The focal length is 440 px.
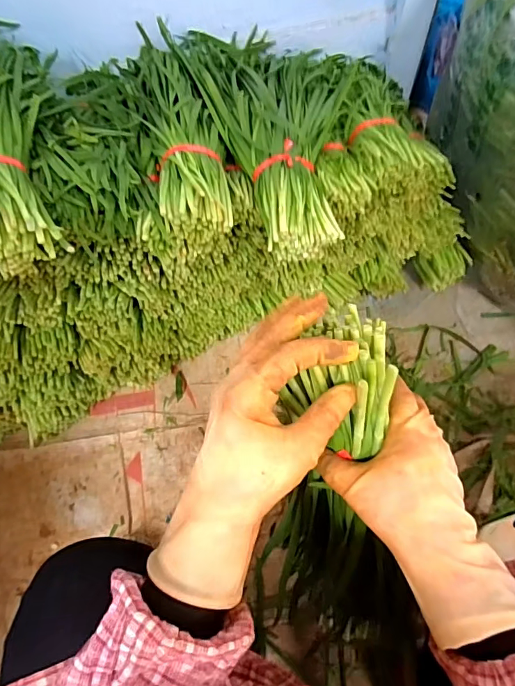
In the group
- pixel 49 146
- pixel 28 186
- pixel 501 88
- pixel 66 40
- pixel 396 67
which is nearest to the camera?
pixel 28 186

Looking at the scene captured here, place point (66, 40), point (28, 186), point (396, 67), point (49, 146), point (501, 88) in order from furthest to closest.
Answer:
point (396, 67)
point (66, 40)
point (501, 88)
point (49, 146)
point (28, 186)

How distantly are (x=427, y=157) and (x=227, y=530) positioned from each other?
662mm

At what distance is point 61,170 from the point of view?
1.824 feet

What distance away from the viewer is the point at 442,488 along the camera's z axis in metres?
0.296

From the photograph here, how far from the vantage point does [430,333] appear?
86.3cm

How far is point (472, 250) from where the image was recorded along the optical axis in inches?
33.54

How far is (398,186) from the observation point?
73.6cm

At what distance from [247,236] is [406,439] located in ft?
1.466

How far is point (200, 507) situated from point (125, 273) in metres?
0.469

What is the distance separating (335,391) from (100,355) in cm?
54.6

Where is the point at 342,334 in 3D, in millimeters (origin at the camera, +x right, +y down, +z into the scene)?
(64, -7, 329)

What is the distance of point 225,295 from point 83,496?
17.20 inches

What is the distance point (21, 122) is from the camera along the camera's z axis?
544 millimetres

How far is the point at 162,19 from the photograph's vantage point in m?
0.726

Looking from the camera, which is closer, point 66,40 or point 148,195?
point 148,195

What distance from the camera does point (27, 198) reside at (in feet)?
1.592

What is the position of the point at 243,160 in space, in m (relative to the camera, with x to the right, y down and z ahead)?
(-0.021, -0.269, 0.643)

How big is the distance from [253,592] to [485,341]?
628 mm

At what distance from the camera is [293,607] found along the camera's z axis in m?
0.710

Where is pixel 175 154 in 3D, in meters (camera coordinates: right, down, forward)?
(-0.113, -0.260, 0.601)

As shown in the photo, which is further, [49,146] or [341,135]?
[341,135]

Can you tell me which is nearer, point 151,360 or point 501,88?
point 501,88
